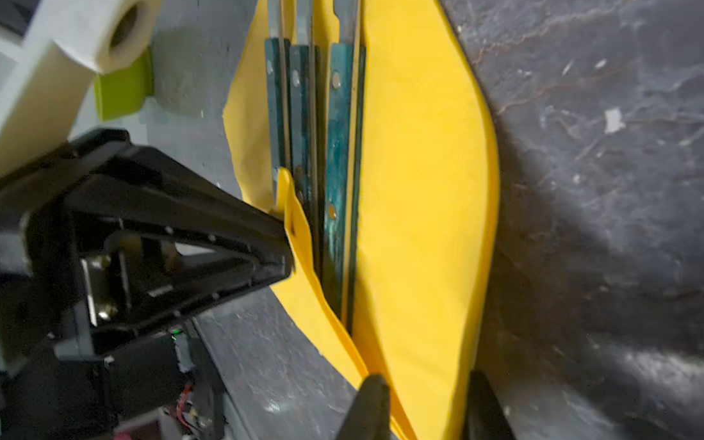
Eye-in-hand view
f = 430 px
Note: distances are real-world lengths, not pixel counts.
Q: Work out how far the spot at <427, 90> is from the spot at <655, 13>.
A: 6 cm
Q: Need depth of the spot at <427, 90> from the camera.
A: 12 cm
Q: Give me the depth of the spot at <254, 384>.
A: 32 cm
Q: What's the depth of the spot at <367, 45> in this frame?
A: 14 cm
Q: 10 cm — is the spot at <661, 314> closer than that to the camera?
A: Yes
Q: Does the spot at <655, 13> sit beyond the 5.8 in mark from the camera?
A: No
